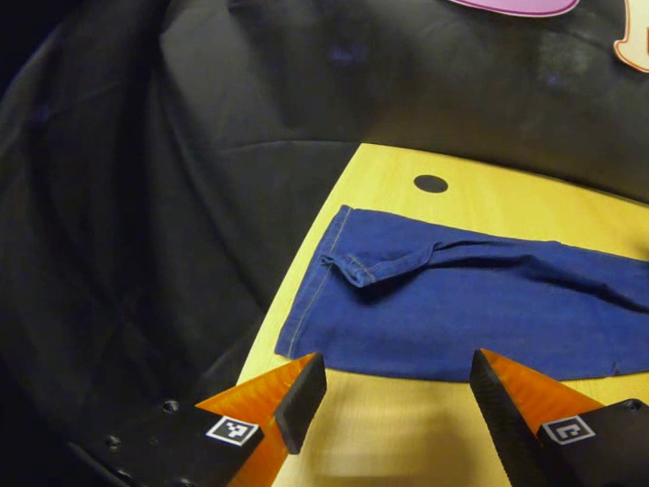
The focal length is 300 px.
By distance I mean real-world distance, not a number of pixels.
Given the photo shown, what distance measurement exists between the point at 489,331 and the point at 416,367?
0.256 ft

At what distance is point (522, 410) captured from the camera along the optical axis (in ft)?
0.225

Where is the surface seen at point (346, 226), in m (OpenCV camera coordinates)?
(0.026, -0.023, 0.339)

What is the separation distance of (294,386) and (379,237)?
231 mm

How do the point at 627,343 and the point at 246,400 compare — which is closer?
the point at 246,400

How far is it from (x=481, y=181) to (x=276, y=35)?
46.4 centimetres

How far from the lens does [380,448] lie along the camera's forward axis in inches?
6.09

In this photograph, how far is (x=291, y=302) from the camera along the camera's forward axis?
260mm

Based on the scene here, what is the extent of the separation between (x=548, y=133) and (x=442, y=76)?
219 mm

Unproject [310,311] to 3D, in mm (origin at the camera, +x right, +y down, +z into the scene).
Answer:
(-14, 66, 248)

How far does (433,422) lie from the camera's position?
16.5cm

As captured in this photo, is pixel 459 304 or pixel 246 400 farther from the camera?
pixel 459 304

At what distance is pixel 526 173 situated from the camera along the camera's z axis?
0.438 meters

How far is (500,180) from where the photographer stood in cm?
42.5

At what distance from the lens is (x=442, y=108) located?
41.0 cm

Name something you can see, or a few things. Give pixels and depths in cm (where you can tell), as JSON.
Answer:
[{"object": "jeans", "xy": [491, 308], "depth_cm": 23.4}, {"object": "wooden table", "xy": [400, 473]}]

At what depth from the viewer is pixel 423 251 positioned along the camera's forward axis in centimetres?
28.1

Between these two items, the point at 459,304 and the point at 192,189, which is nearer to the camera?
the point at 459,304
